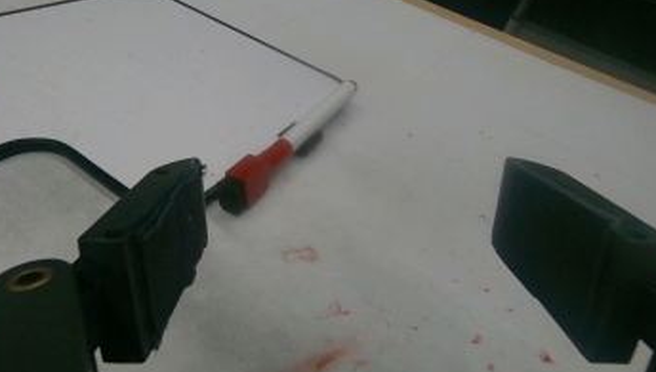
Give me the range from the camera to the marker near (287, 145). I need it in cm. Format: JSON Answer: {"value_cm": 20.2}
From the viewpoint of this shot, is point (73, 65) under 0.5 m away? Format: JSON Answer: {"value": true}
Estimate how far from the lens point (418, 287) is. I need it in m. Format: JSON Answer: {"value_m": 0.175}
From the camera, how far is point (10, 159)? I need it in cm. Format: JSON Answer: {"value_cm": 17.6}
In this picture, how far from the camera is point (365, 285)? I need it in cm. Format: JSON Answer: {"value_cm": 16.9}
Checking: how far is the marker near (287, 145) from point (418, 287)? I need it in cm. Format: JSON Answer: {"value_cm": 8.9}
